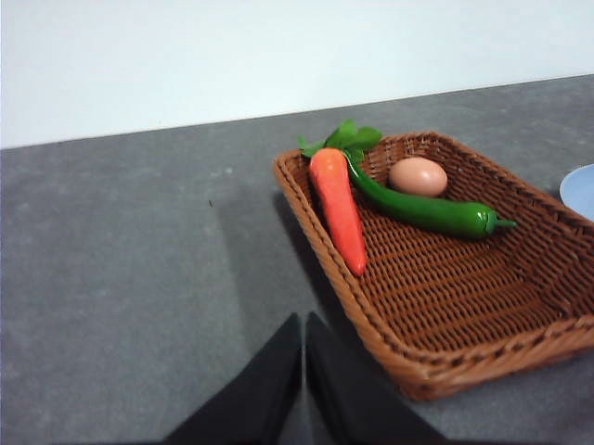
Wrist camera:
**Question:** Determine the distance from the green pepper near (422, 210) to the egg near (419, 176). Give it in millimetres.
**Answer:** around 53 millimetres

**Question:** how about the egg near (419, 176), is it farther than 1000 millimetres from the camera
Write 1 for yes and 0 for no.
**Answer:** 0

**Question:** How far does the green pepper near (422, 210) lie from the point of view of this shot, in millimetres?
**Answer:** around 382 millimetres

**Question:** how far away is the carrot near (339, 206) from the camera in this shot
Give it in millimetres.
**Answer:** around 368 millimetres

